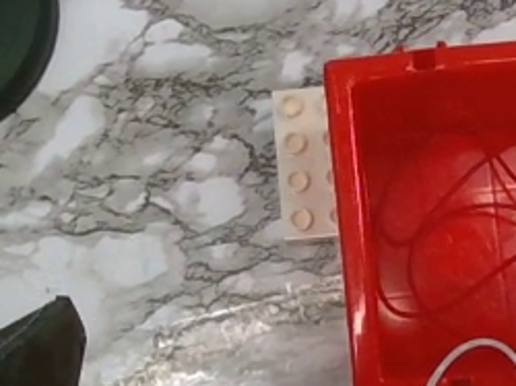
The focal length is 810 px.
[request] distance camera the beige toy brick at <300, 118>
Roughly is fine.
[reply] The beige toy brick at <300, 118> sits about 336 mm away.
